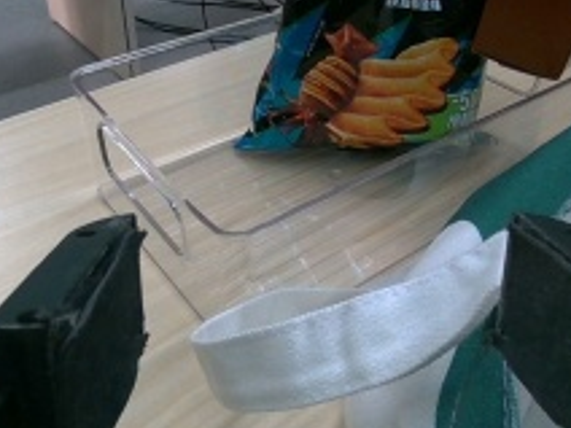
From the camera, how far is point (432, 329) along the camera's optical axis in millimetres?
145

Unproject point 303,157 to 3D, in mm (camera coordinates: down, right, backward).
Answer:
(-37, 11, -382)

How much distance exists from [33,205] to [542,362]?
1.016 feet

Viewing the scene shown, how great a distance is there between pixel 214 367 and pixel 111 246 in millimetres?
100

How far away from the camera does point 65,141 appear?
383 millimetres

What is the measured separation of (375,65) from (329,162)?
83 mm

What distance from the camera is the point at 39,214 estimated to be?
1.084 ft

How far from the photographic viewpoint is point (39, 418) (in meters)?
0.067

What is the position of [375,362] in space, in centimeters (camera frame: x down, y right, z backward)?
(3.8, 2.3, -14.9)

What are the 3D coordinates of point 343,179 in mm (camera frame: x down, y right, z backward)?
(-22, 36, -367)

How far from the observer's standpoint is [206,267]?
0.247m

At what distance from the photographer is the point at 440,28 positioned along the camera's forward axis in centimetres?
30.8

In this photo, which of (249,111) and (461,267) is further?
(249,111)

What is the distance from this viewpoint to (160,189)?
242 mm

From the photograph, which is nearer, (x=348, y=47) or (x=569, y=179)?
(x=569, y=179)

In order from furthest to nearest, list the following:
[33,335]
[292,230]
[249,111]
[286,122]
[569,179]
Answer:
[249,111]
[286,122]
[292,230]
[569,179]
[33,335]

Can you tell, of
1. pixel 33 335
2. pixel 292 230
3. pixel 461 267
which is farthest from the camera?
pixel 292 230

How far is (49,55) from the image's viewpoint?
1.836 metres

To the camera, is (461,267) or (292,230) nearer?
(461,267)

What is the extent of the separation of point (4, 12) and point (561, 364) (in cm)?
234.7

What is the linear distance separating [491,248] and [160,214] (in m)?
0.229

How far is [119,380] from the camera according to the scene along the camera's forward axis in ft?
0.280
